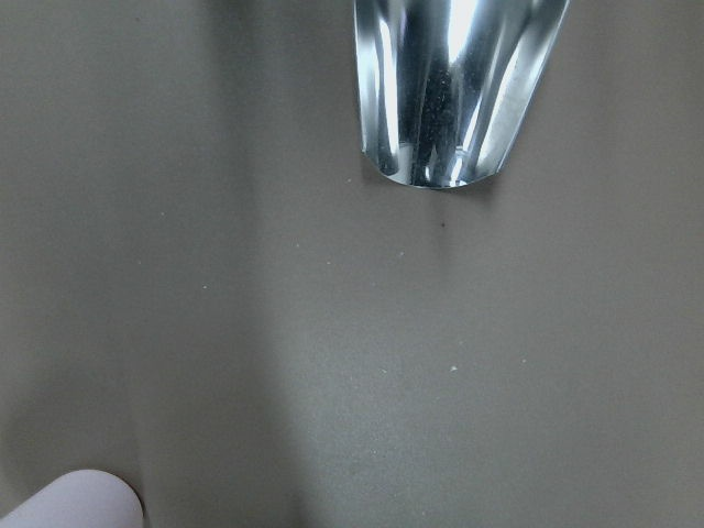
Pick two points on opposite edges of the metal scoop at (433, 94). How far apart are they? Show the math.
True span ~ 8.4 cm
Edges: (358, 94), (532, 94)
Span in pixels = 532 - 358 = 174 px
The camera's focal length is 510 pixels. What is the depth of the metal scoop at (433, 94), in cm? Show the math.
Depth = focal length * true span / span in pixels = 510 * 8.4 / 174 = 24.6 cm
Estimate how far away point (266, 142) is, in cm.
26.7
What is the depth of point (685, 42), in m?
0.266
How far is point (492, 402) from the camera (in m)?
0.288
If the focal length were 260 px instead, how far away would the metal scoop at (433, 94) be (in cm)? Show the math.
Depth = focal length * true span / span in pixels = 260 * 8.4 / 174 = 12.6 cm
